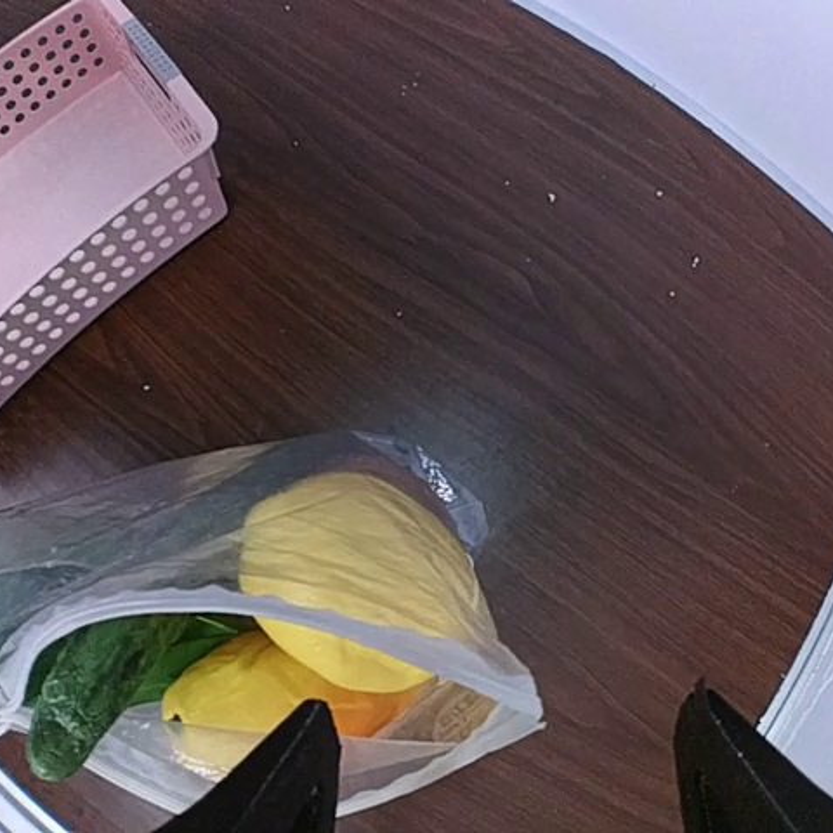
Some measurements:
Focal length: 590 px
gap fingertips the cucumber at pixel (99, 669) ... 0.10m.
